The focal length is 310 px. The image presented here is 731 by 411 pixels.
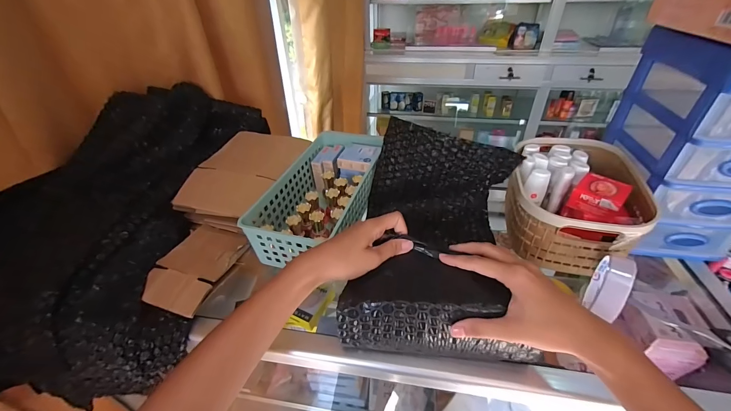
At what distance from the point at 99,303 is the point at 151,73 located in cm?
41.1

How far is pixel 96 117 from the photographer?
0.54m

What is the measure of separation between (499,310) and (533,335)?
0.04 metres

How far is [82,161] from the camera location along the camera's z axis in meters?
0.52

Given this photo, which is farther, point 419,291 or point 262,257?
point 262,257

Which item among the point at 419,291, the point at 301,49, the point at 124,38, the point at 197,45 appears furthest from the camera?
the point at 301,49

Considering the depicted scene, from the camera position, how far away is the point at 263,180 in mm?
553

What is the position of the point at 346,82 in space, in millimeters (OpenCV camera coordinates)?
(-93, -604, 1519)

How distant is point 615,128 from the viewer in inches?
19.39

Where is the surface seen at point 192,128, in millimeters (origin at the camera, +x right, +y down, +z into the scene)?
(-339, -150, 608)

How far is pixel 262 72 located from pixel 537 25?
1501 mm

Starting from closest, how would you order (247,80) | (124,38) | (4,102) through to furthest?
1. (4,102)
2. (124,38)
3. (247,80)

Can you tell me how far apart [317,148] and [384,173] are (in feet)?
0.54

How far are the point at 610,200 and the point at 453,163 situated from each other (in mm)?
208

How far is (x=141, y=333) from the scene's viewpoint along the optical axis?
0.38 m

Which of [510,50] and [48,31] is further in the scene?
[510,50]

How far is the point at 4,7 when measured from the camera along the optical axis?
391 mm

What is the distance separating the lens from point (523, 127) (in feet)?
5.52

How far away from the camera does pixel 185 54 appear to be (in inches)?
22.98

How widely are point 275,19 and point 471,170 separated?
978 mm

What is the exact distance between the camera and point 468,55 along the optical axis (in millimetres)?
1688

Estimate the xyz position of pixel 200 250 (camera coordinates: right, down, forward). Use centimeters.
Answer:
(-24.2, 6.6, 45.4)

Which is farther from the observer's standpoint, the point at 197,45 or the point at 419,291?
the point at 197,45
